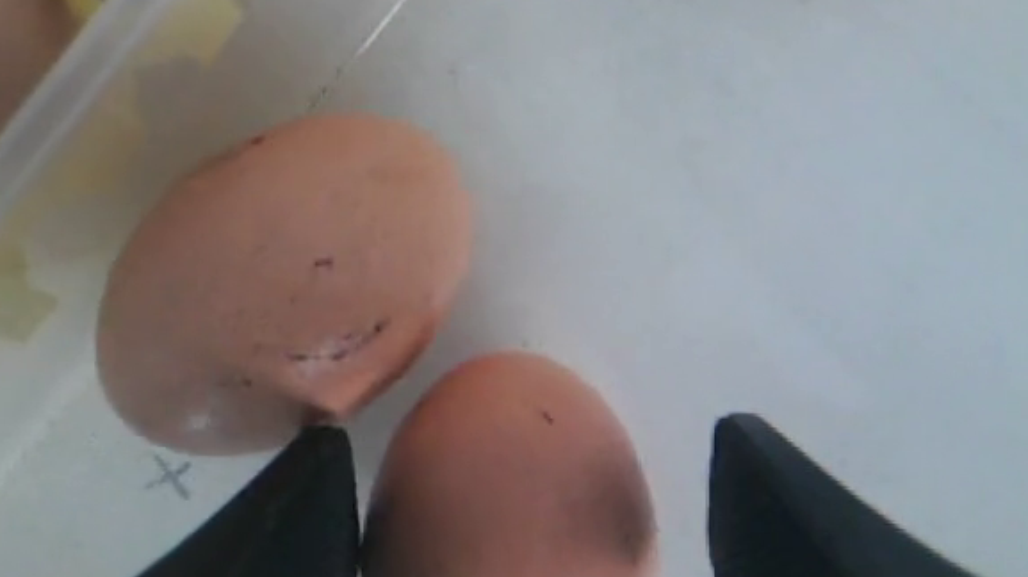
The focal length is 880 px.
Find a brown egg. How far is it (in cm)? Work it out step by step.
Pixel: (512, 535)
Edge pixels: (367, 528), (654, 528)
Apparent size = 654 - 367 = 287 px
Real size ~ 3.9 cm
Distance from the camera = focal length * real size / apparent size = 880 * 3.9 / 287 = 12.0 cm
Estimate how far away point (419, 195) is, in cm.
12.2
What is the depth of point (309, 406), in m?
0.12
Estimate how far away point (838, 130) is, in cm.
15.6
